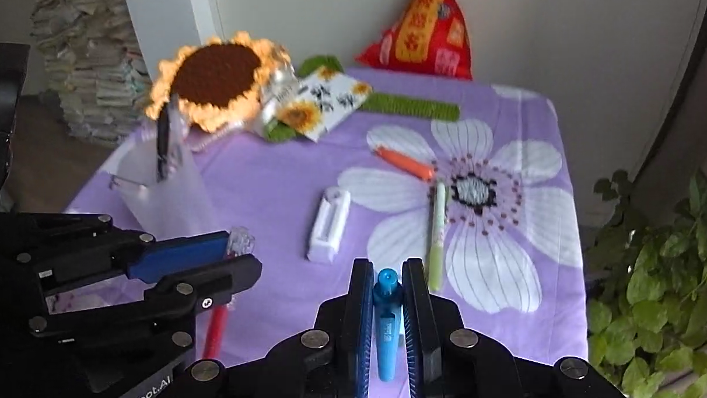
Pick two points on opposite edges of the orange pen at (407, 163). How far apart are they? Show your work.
Actual size: about 7.1 cm
Edge pixels: (375, 147), (433, 176)
Size in the image = sqrt((433 - 375)^2 + (176 - 147)^2) = 65 px
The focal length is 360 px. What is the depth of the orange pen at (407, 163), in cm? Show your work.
Distance = focal length * actual size / size in the image = 360 * 7.1 / 65 = 39.3 cm
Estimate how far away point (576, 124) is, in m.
0.725
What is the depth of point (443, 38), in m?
0.521
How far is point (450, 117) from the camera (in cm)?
42.7
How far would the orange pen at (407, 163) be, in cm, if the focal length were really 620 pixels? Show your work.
Distance = focal length * actual size / size in the image = 620 * 7.1 / 65 = 67.7 cm
